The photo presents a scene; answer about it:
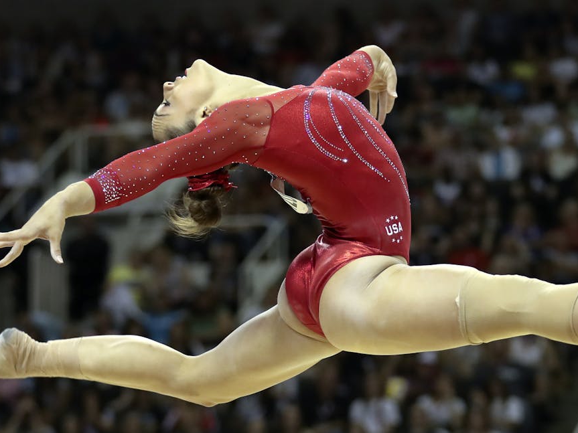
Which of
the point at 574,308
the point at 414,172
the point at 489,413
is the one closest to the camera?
the point at 574,308

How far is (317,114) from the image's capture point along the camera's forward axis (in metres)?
7.63

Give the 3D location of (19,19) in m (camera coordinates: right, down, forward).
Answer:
(-3.30, -2.42, 32.15)

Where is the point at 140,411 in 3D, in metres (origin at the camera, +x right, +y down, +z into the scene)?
(-1.12, 1.47, 19.72)

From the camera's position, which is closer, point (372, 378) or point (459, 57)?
point (372, 378)

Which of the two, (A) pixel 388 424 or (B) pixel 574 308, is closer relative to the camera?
(B) pixel 574 308

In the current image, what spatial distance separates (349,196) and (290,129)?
0.28 metres

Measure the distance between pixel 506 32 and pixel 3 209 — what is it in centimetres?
551

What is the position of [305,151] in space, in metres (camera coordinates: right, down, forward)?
(0.05, -0.19, 7.54)

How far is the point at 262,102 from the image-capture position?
24.8 feet

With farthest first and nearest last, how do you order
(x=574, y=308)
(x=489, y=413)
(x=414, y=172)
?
(x=414, y=172), (x=489, y=413), (x=574, y=308)

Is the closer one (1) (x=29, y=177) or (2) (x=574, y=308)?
(2) (x=574, y=308)

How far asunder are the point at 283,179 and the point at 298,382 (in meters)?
11.7

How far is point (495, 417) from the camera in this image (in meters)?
17.8

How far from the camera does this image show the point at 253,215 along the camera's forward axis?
74.8ft

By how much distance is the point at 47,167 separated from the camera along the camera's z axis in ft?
80.2

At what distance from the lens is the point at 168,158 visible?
7.17 meters

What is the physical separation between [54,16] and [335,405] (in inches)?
549

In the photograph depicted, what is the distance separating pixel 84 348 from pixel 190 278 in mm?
13517

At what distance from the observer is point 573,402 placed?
19.0 meters

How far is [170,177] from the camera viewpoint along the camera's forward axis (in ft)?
23.7

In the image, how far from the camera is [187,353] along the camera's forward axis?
19664mm

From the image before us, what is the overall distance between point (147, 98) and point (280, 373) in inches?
736
